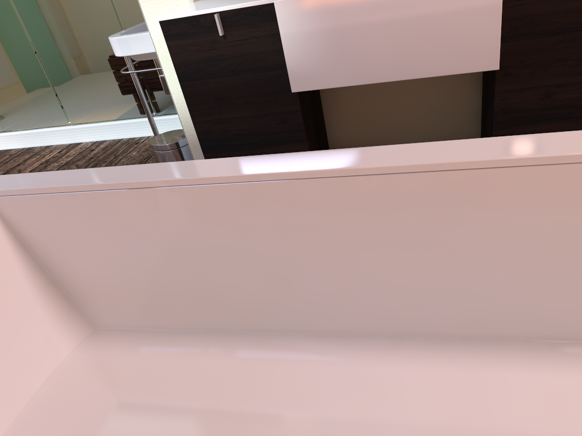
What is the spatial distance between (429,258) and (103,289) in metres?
0.74

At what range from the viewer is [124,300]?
1168mm

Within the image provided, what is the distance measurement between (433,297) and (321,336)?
0.25 m

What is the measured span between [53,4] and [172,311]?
285cm

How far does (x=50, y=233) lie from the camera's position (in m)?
1.11

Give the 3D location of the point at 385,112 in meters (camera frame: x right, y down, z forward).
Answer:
(0.39, -0.51, 2.06)

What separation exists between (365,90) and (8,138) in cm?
301

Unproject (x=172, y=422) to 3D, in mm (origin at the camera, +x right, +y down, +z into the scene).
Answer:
(-222, 344, 942)

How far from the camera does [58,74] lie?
342cm

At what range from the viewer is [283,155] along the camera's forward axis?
3.15 feet

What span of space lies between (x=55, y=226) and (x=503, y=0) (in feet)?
4.37

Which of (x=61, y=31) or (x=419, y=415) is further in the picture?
(x=61, y=31)

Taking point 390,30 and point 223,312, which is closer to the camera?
point 223,312

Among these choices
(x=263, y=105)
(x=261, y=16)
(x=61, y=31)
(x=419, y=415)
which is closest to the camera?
(x=419, y=415)

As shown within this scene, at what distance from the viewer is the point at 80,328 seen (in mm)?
1196

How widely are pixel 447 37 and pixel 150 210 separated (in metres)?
0.99

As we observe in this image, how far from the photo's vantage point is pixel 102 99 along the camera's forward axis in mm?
3468

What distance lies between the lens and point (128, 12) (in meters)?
3.09

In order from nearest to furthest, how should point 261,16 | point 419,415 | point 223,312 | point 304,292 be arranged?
1. point 419,415
2. point 304,292
3. point 223,312
4. point 261,16

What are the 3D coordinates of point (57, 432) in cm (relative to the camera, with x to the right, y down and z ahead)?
(-45, 37, 97)

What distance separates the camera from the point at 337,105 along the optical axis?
209 centimetres

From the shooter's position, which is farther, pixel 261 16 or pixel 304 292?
pixel 261 16

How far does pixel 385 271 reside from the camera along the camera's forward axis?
97 cm
